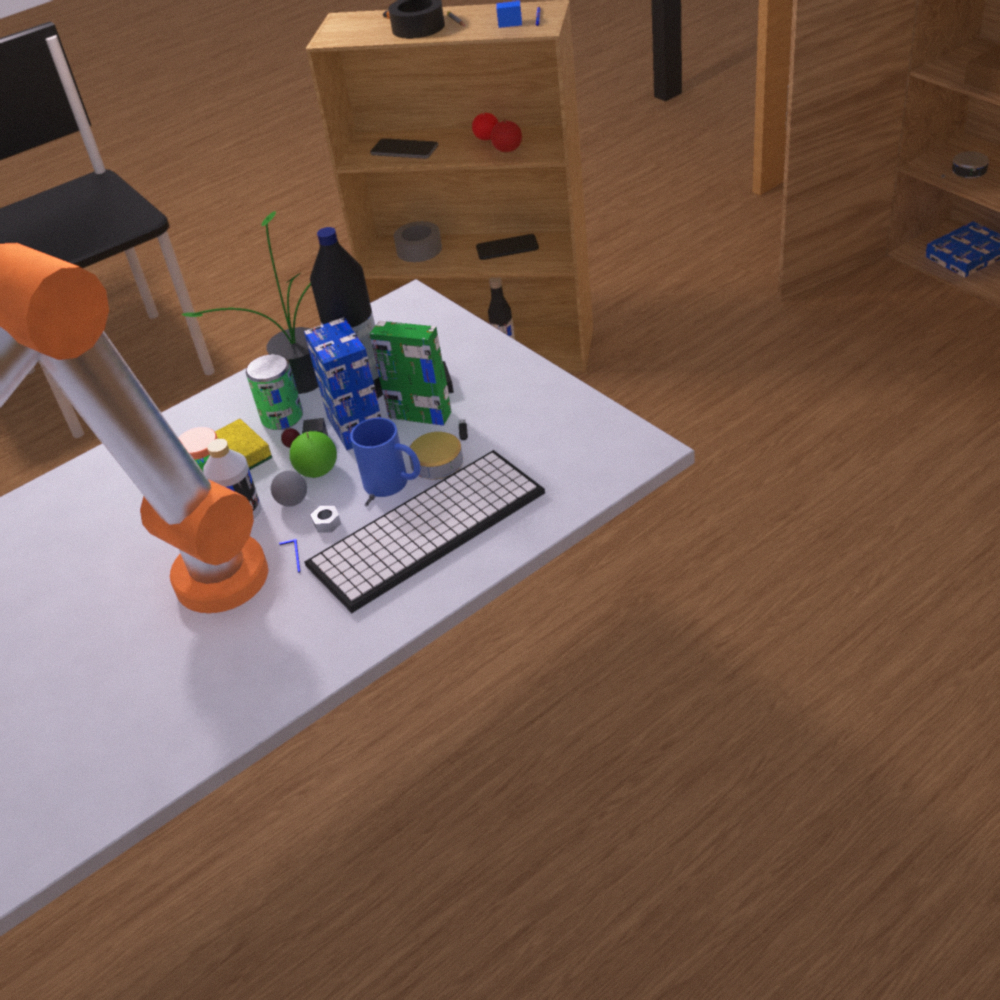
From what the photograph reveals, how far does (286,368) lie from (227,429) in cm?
14.6

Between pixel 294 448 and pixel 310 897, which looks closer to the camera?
pixel 294 448

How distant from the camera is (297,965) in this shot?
6.443 ft

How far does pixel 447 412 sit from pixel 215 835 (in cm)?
88.2

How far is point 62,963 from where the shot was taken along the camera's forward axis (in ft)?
6.607

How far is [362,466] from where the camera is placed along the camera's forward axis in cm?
184.9

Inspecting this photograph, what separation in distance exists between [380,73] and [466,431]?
122.6 cm

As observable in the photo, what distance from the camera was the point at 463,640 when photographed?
7.999 feet

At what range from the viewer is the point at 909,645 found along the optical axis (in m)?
2.301

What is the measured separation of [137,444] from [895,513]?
1679 mm

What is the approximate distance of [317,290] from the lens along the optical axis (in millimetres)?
1922

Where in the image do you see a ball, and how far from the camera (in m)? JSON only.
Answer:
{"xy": [289, 437], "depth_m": 1.973}

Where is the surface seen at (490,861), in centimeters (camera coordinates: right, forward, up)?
(-1.6, 206.3, -62.4)

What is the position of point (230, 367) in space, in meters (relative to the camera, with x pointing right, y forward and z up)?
(-0.732, 3.248, 0.360)

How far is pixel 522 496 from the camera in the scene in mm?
1824

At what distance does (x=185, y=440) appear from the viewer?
187.6 centimetres

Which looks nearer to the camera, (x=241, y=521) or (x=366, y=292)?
(x=241, y=521)

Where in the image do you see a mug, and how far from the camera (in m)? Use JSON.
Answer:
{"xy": [381, 457], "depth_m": 1.827}

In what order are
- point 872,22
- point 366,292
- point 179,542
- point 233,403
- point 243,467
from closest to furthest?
point 179,542
point 243,467
point 366,292
point 233,403
point 872,22
